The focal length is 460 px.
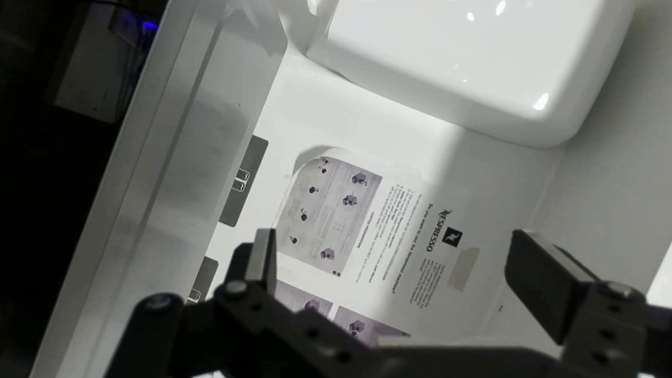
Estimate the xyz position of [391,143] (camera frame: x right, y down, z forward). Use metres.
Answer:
(0.084, -0.070, 0.698)

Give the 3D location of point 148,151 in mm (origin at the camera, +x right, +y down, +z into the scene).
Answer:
(-110, -22, 263)

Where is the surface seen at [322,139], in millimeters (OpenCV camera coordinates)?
(-21, -75, 690)

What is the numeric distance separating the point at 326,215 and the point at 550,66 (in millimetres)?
359

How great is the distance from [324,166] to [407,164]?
0.418 ft

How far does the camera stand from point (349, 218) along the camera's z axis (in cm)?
70.2

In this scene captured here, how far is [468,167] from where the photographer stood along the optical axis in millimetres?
710

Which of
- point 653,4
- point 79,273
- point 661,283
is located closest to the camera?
point 79,273

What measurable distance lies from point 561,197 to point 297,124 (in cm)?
40.0

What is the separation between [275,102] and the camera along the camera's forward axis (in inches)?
26.85

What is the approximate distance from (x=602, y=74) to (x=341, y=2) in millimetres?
336

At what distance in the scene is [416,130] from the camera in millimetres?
699

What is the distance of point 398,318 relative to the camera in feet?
2.35

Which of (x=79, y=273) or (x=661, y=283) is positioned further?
(x=661, y=283)

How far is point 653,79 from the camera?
0.59 metres

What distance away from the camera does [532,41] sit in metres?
0.55

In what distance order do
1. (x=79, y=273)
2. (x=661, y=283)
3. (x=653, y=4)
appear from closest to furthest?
(x=79, y=273), (x=661, y=283), (x=653, y=4)

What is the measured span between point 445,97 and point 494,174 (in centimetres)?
18.1

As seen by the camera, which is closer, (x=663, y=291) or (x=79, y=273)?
(x=79, y=273)

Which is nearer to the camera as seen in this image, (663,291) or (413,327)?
(663,291)

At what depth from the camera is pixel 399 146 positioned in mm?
699

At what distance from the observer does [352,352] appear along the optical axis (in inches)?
3.48

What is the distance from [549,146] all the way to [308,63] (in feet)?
1.22
